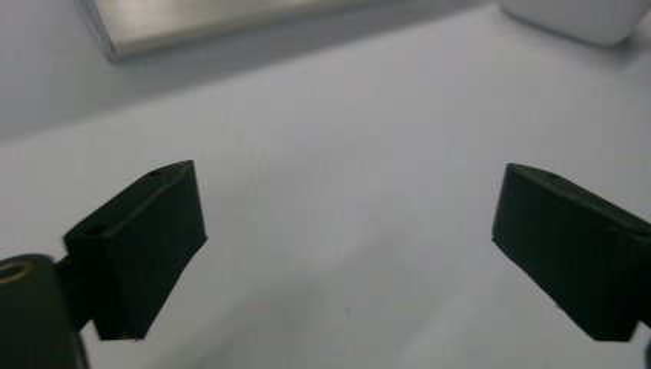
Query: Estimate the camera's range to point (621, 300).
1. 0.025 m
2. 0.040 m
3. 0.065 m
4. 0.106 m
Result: 3
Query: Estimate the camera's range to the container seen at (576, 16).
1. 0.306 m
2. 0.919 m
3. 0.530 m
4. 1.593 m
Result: 1
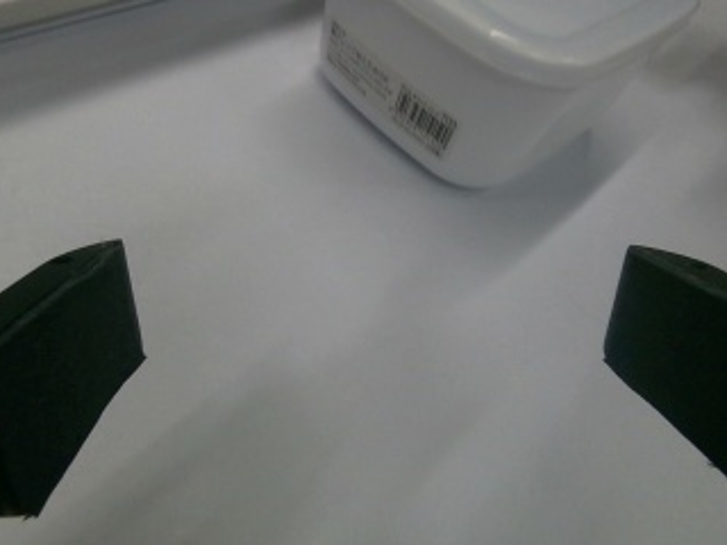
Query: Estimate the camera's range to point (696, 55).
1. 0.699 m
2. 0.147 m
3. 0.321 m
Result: 3
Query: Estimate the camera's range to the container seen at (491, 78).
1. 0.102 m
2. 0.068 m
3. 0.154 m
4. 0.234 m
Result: 3
